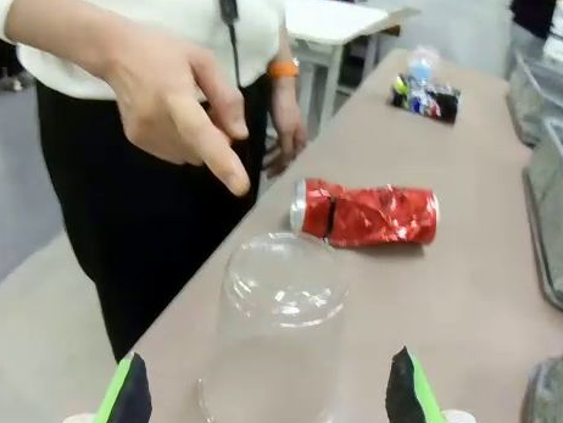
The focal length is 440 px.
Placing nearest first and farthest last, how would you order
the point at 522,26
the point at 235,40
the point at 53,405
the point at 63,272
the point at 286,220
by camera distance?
1. the point at 286,220
2. the point at 235,40
3. the point at 53,405
4. the point at 63,272
5. the point at 522,26

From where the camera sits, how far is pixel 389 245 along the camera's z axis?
38.7 cm

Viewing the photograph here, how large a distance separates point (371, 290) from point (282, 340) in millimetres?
168

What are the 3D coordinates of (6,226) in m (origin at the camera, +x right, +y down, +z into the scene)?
(-1.223, 0.045, 1.710)

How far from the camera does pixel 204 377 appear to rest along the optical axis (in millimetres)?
258

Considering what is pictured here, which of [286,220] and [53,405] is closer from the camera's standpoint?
[286,220]

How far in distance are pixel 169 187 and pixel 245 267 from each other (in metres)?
0.33

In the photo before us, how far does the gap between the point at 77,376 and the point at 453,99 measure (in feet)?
4.14

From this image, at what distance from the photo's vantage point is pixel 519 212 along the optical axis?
18.02 inches

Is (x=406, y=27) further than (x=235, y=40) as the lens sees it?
Yes

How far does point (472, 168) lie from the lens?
526 millimetres

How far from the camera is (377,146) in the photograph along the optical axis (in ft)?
1.78

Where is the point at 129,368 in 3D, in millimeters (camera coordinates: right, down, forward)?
(-44, 46, 118)

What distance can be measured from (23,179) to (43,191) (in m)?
0.19

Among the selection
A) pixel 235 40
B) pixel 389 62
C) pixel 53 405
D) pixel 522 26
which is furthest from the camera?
pixel 522 26

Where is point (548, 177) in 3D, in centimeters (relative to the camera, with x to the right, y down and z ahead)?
(29.6, -4.3, 42.7)

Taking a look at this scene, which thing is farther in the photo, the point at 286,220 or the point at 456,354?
the point at 286,220

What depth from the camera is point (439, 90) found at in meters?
0.63

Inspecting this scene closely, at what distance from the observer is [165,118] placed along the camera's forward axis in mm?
287

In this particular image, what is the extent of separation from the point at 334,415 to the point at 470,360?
4.53 inches

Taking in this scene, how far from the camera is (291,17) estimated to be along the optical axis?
1187 millimetres

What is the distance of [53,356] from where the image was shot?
48.82 inches

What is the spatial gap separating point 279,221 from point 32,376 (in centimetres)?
120.8
